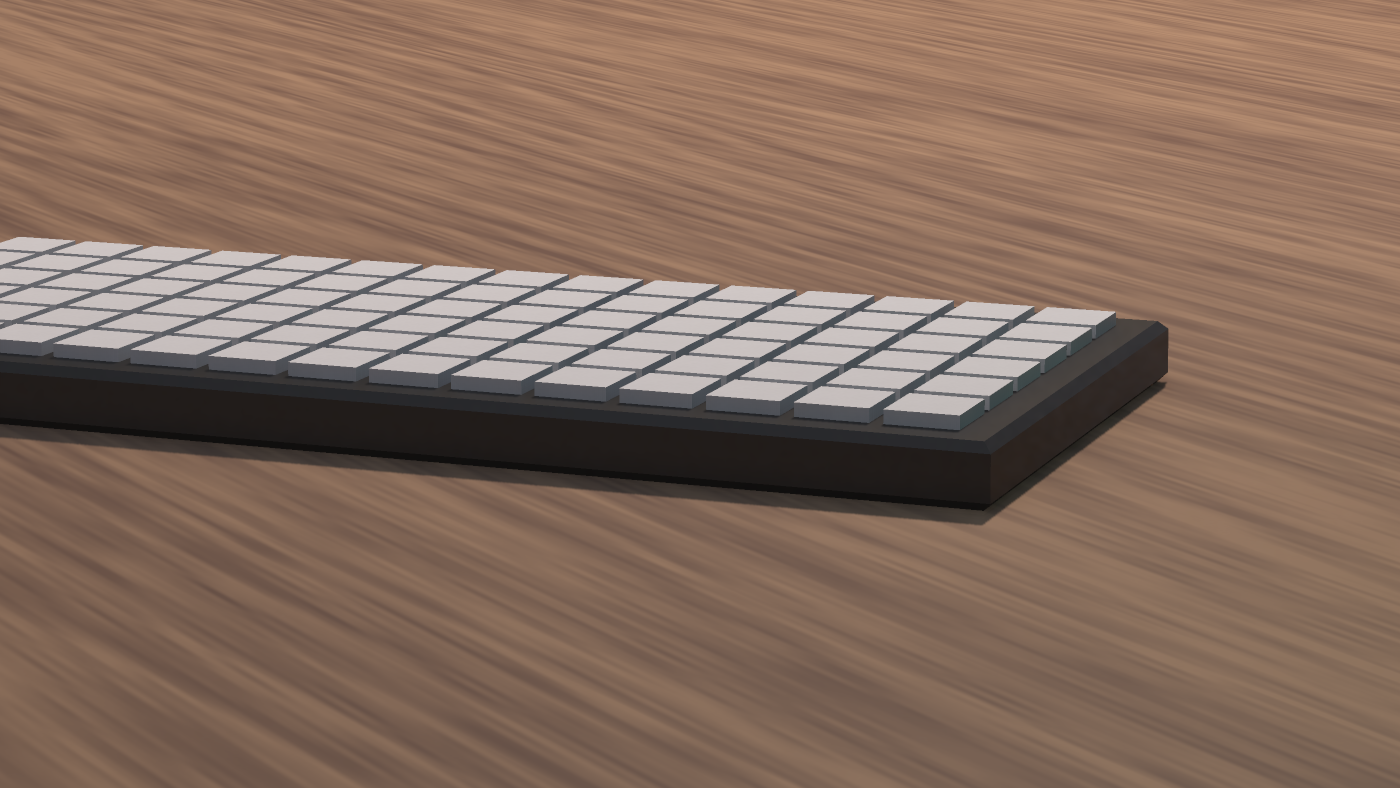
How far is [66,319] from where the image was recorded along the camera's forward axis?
0.890 metres

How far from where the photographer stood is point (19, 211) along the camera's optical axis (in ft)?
3.702

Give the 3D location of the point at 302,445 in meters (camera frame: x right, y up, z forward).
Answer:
(-0.083, -0.011, 0.836)

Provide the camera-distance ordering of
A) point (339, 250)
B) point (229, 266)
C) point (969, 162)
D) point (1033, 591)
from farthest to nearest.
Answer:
point (969, 162) > point (339, 250) > point (229, 266) > point (1033, 591)

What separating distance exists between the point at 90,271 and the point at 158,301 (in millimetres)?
41

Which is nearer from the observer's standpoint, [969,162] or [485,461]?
[485,461]

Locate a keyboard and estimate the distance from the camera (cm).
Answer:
[561,370], 83.3 cm

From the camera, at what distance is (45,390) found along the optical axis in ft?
2.808

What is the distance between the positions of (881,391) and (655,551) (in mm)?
78

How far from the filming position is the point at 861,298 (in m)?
0.907

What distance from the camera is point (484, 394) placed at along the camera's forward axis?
2.706 ft

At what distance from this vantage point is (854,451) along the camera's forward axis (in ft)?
2.587

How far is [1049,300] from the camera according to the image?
0.990 metres

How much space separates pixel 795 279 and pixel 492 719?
383mm

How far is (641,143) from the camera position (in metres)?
1.241

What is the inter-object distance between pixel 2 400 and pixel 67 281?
78 millimetres

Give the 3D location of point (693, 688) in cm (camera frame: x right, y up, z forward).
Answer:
(-0.1, -4.9, 66.6)

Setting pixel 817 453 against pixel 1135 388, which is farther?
pixel 1135 388
